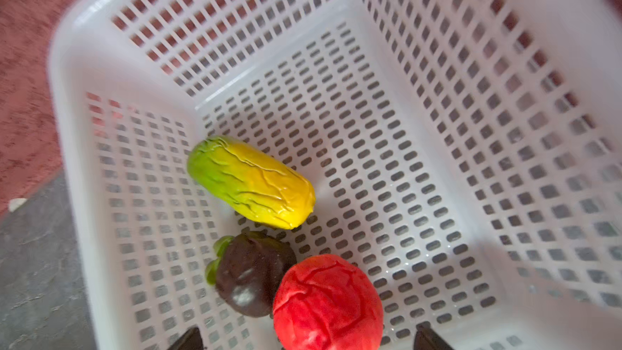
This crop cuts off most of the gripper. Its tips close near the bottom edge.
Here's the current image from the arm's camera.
The off-center distance of the yellow-green fruit at (263, 189) from the gripper centerline is three centimetres to the left.
The arm's lateral step to align the jaws with the white basket at (430, 106) is ten centimetres to the right.
To bring the jaws onto the yellow-green fruit at (263, 189) vertically in the wrist view, the gripper should travel two centimetres up.
For the jaws to point directly at the white basket at (430, 106), the camera frame direction is up.
Counting only the direction the gripper points, the red fruit at (328, 314) is ahead of the jaw tips by four centimetres.
The forward distance from the fingertips along the gripper's axis to the white basket at (430, 106) is thirteen centimetres.
Compared with the jaws, the red fruit at (328, 314) is off to the right.
